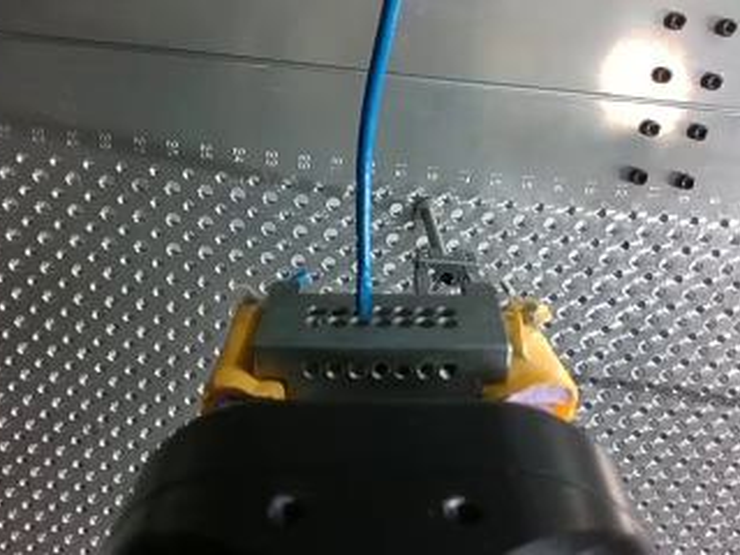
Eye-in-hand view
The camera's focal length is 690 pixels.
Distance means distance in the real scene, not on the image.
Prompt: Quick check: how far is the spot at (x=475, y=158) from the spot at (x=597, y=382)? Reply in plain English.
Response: Around 0.19 metres.

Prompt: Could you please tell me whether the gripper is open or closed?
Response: Partly open, around a grey block

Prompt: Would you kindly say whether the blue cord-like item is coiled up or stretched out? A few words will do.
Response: Stretched out

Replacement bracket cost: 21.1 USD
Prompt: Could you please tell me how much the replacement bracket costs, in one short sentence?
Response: The replacement bracket costs 21.1 USD.

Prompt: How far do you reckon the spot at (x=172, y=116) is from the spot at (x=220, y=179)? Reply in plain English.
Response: ~0.05 metres

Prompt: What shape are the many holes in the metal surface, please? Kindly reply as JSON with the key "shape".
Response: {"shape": "round"}

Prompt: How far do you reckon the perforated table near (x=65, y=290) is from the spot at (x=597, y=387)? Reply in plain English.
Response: 0.39 metres or so.

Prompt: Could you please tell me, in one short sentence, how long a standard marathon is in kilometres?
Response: A standard marathon is 42.195 kilometres long.

